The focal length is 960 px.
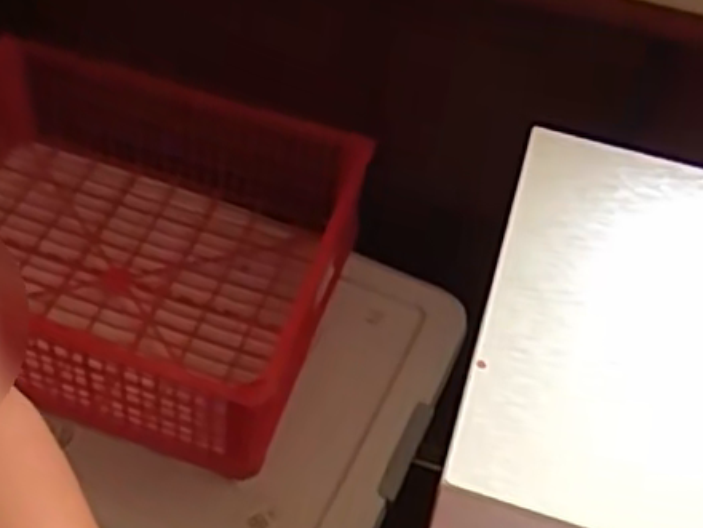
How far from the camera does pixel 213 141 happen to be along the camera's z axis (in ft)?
3.352

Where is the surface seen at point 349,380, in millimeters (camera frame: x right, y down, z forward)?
(-3, 122, 1011)

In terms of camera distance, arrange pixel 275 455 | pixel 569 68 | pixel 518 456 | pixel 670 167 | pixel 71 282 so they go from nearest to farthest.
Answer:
1. pixel 518 456
2. pixel 670 167
3. pixel 569 68
4. pixel 275 455
5. pixel 71 282

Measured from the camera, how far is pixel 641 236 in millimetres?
591

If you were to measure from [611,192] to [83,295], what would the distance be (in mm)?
612

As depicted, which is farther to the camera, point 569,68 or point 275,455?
point 275,455

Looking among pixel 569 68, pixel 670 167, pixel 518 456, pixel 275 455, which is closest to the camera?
pixel 518 456

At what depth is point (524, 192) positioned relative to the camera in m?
0.603

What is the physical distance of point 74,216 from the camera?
1.071m

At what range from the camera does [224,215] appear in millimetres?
1095

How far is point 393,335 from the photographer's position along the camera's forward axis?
1.044 m

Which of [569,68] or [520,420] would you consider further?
[569,68]

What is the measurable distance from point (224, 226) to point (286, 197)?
79mm

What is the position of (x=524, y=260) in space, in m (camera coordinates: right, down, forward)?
(0.099, -0.002, 0.558)

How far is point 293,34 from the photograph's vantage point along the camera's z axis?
938 millimetres

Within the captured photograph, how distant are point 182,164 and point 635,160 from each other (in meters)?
0.575

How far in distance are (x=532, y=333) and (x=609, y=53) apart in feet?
1.286

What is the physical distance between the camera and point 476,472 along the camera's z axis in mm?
454

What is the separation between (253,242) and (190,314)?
114 millimetres

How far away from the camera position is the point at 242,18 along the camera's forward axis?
942 millimetres

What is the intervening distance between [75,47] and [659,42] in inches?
22.65

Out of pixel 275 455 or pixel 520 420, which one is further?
pixel 275 455

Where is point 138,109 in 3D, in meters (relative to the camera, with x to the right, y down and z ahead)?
(-0.226, -0.163, 1.013)
